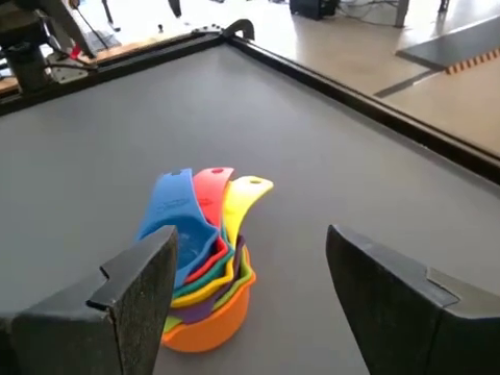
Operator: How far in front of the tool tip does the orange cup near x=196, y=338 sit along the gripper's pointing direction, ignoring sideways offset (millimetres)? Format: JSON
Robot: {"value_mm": 61}
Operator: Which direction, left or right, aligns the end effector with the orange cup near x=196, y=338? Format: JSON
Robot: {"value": "left"}
